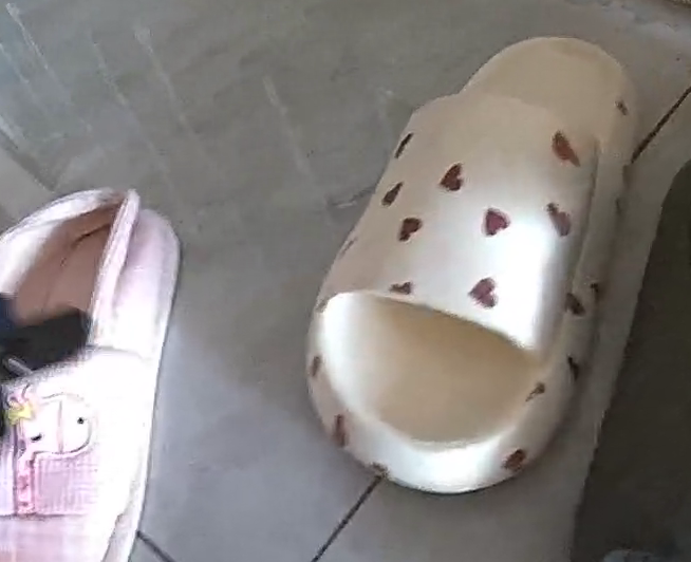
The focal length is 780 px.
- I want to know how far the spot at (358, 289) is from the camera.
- About 11.8 in.
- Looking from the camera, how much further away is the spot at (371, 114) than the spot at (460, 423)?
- About 6.7 in.
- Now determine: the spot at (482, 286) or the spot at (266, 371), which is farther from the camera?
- The spot at (266, 371).
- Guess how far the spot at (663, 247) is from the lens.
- About 12.0 in.
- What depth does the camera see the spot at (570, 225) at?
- About 11.2 in.
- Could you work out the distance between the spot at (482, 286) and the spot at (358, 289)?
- About 2.0 in.
